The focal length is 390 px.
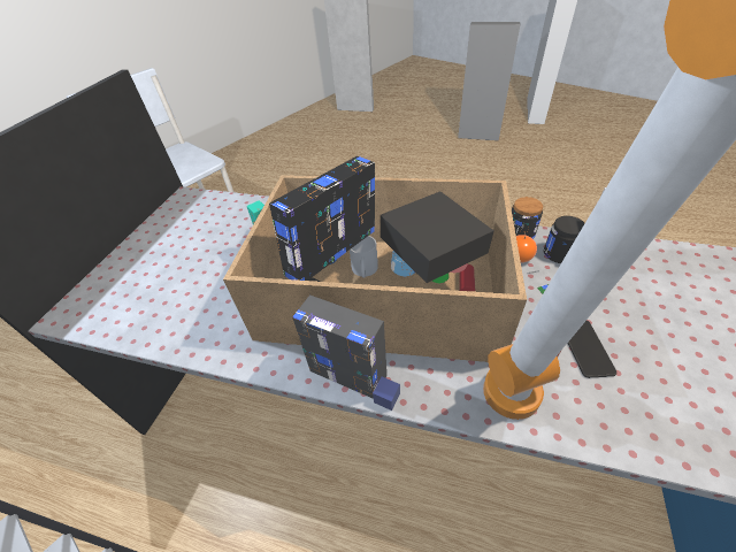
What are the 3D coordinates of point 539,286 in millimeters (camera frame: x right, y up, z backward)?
(452, -29, -1016)

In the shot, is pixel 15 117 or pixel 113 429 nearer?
pixel 113 429

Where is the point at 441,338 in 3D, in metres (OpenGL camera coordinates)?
(0.158, -0.135, -0.835)

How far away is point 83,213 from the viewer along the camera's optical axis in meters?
1.126

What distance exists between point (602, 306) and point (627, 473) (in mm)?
399

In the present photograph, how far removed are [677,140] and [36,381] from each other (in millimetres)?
2276

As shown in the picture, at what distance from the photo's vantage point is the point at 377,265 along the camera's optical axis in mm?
1097

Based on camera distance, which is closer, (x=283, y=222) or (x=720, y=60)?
(x=720, y=60)

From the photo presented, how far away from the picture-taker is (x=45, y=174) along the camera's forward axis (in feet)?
3.318

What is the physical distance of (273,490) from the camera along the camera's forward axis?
4.363 feet

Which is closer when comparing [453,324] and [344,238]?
[453,324]

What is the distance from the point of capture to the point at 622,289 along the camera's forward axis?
994 mm

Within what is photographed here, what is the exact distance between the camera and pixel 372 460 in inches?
54.21

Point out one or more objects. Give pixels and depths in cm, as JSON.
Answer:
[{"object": "jar", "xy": [527, 215], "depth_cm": 107.4}, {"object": "block", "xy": [386, 393], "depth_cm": 78.9}, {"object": "box", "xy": [324, 217], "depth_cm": 88.2}, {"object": "mug", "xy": [365, 259], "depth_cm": 103.4}]

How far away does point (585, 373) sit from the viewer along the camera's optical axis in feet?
2.721

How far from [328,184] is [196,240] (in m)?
0.611

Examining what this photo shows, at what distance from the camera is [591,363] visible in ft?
2.768

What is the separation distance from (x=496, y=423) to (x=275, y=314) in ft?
1.694
